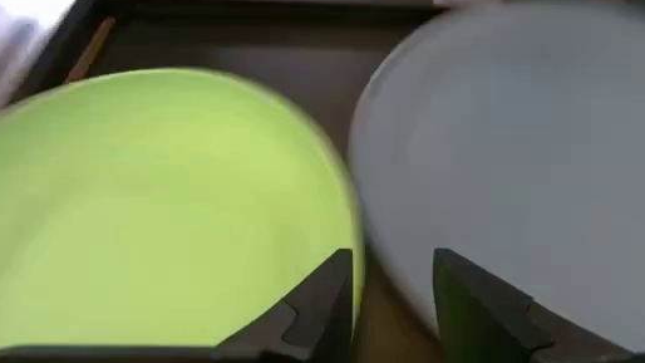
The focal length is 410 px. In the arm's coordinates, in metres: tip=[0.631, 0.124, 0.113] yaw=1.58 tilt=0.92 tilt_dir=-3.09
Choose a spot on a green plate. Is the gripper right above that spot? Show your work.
Green plate: at (137, 215)
Spot straight below the gripper: (388, 345)
Error right in the image ~ -0.131 m
Error up in the image ~ 0.064 m
Image right, in the arm's axes = (cos(yaw), sin(yaw)) = (cos(1.58), sin(1.58)) = (-0.009, 1.000)
Image up, in the arm's axes = (-sin(yaw), cos(yaw)) = (-1.000, -0.009)
Move = error right * image right + error up * image up = -0.131 * (-0.009, 1.000) + 0.064 * (-1.000, -0.009) = (-0.063, -0.132) m
New position = tip + move = (0.631, 0.124) + (-0.063, -0.132) = (0.568, -0.008) m
Distance to move = sqrt((-0.063)**2 + (-0.132)**2) = 0.146 m
Lined up (within 0.02 m)? 0.146 >= 0.02, so no
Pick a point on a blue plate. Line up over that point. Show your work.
Blue plate: at (565, 152)
Spot straight below the gripper: (388, 345)
Error right in the image ~ 0.105 m
Error up in the image ~ 0.101 m
Image right, in the arm's axes = (cos(yaw), sin(yaw)) = (cos(1.58), sin(1.58)) = (-0.009, 1.000)
Image up, in the arm's axes = (-sin(yaw), cos(yaw)) = (-1.000, -0.009)
Move = error right * image right + error up * image up = 0.105 * (-0.009, 1.000) + 0.101 * (-1.000, -0.009) = (-0.102, 0.104) m
New position = tip + move = (0.631, 0.124) + (-0.102, 0.104) = (0.529, 0.228) m
Distance to move = sqrt((-0.102)**2 + 0.104**2) = 0.146 m
Lined up before moving (within 0.02 m)? 0.146 >= 0.02, so no
